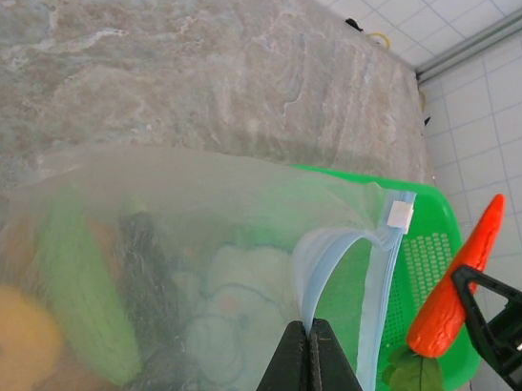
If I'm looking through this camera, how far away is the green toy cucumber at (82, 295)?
280 mm
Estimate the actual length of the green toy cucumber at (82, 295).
145 mm
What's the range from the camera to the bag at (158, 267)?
315 mm
